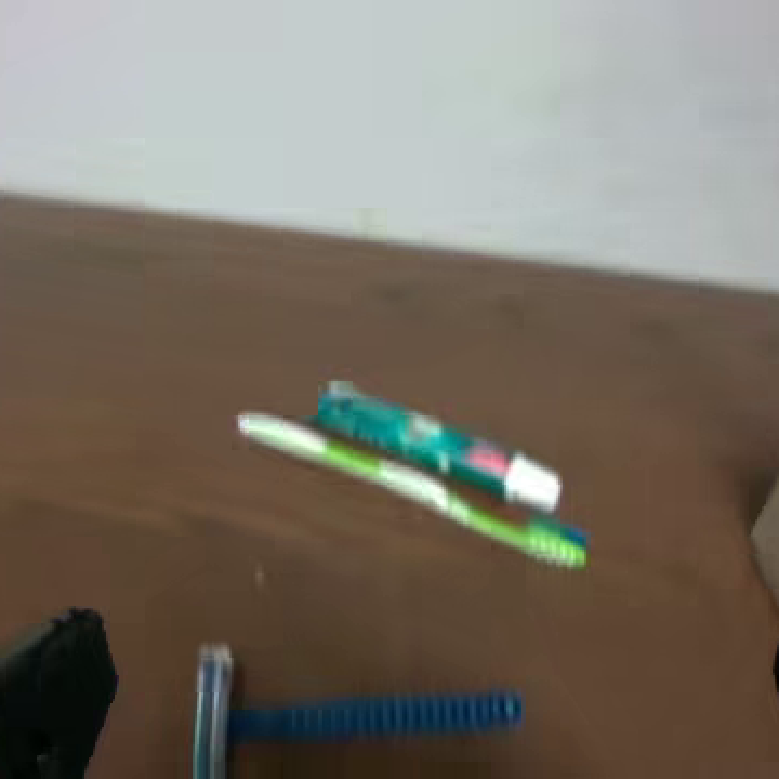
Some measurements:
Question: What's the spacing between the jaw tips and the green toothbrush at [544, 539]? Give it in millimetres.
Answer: 241 millimetres.

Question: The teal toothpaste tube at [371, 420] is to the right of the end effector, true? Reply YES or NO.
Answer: NO.

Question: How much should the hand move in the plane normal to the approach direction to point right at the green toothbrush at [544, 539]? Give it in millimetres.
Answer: Right: 54 millimetres, then down: 134 millimetres.

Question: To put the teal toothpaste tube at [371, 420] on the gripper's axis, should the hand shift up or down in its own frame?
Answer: Down.

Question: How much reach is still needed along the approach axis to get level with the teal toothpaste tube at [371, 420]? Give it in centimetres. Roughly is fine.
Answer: 26 centimetres.

